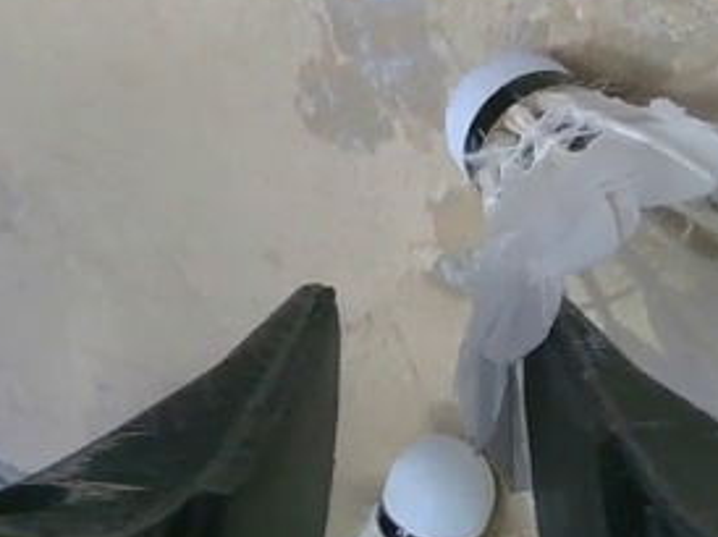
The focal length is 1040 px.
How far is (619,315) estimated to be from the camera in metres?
0.19

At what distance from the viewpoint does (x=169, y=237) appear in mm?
361

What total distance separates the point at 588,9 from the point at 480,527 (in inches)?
5.04

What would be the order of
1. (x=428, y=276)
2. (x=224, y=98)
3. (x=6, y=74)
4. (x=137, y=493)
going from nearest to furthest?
1. (x=137, y=493)
2. (x=428, y=276)
3. (x=224, y=98)
4. (x=6, y=74)

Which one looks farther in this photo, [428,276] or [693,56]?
[428,276]

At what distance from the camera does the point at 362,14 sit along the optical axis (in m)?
0.23

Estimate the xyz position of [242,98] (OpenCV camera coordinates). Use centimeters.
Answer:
(-3.2, -4.7, 28.6)

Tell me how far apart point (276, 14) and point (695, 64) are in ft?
0.41

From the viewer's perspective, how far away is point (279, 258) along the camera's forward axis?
0.30 m

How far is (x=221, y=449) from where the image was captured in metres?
0.09

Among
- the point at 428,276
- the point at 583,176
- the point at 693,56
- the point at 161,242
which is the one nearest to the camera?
the point at 583,176

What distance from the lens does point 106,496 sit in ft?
0.26

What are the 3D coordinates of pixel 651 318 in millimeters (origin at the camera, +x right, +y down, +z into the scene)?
(52, 9, 182)

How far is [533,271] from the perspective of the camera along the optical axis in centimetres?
13.1

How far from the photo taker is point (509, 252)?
0.436 feet

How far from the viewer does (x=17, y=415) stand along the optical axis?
63.6 centimetres

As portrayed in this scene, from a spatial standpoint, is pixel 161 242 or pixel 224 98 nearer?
pixel 224 98

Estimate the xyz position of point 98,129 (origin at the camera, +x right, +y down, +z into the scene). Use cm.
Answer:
(-9.3, -5.0, 37.6)

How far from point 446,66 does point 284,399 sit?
0.417ft

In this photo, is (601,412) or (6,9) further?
(6,9)

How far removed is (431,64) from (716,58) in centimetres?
7.2

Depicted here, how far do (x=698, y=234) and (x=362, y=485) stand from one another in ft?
0.57

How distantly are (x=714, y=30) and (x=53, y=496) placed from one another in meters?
0.12
